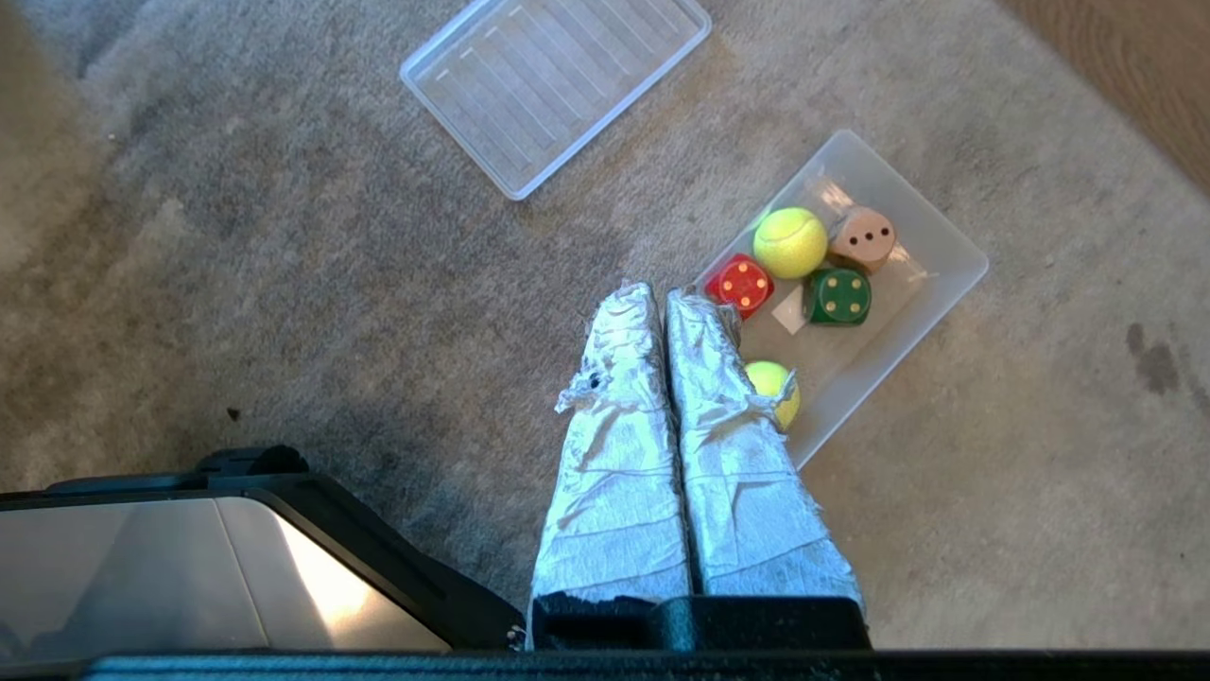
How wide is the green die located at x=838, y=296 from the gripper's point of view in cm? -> 5.8 centimetres
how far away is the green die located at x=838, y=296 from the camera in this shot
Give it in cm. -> 54.4 centimetres
